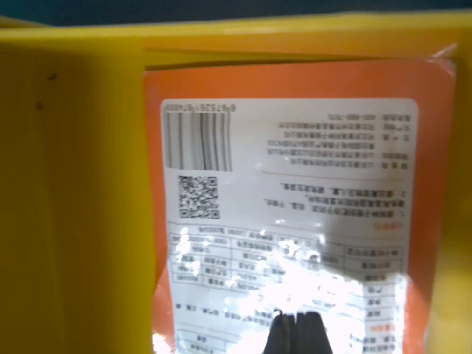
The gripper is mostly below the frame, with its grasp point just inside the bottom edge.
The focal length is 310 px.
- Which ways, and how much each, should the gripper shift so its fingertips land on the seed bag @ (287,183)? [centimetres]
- Left 0.4 centimetres / up 2.5 centimetres / forward 4.5 centimetres.
